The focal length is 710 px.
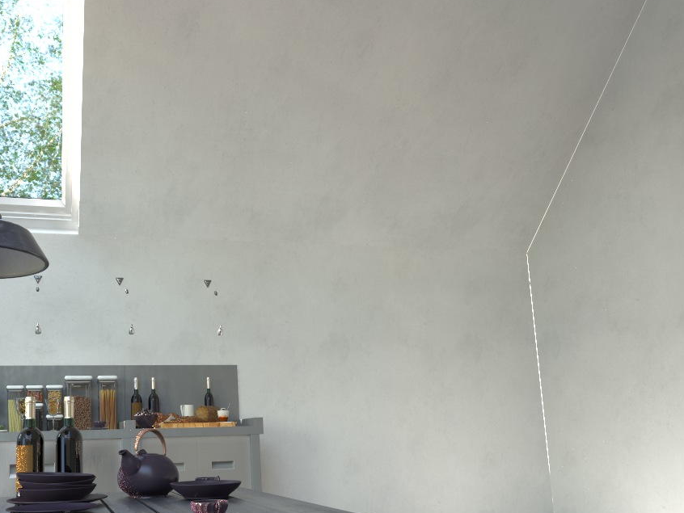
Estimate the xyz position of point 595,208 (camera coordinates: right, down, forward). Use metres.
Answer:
(1.73, -0.32, 5.27)

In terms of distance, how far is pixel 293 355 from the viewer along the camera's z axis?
16.2 feet

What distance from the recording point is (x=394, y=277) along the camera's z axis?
5406mm

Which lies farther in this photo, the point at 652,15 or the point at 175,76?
the point at 652,15

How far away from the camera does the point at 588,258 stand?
5304 millimetres

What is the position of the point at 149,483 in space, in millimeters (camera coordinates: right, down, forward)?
(-623, 735, 2177)

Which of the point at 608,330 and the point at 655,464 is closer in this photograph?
the point at 655,464

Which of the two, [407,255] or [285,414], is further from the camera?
[407,255]

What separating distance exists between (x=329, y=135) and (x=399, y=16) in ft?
2.65

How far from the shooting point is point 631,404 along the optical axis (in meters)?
4.85

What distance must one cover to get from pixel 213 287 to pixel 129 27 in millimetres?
1738

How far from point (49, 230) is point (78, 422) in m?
1.30

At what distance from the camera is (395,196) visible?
206 inches

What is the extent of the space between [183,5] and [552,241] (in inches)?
126

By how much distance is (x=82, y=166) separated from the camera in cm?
433

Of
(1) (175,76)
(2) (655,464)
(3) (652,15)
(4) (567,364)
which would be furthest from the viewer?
(4) (567,364)

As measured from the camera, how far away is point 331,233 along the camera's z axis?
521cm

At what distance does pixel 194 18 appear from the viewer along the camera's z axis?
13.5ft

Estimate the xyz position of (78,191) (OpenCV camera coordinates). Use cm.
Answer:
(-170, -44, 449)

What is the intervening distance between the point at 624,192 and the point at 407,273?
150 cm

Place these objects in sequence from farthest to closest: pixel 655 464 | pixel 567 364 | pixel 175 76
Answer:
pixel 567 364, pixel 655 464, pixel 175 76

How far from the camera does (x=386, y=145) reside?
4.97m

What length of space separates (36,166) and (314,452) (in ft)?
8.69
